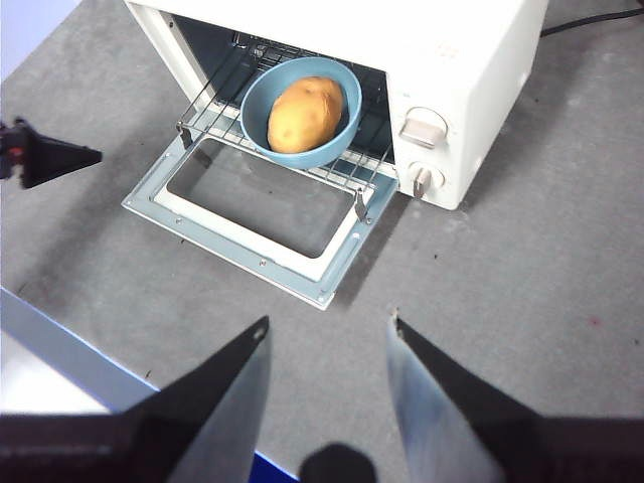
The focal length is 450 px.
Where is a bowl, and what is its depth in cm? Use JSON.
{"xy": [264, 96], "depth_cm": 44.2}
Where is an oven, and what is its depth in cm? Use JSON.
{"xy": [443, 41], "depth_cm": 34.2}
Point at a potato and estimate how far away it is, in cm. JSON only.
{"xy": [304, 113], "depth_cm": 39.9}
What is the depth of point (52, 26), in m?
0.827
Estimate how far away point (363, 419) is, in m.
0.429
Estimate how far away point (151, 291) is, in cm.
53.5
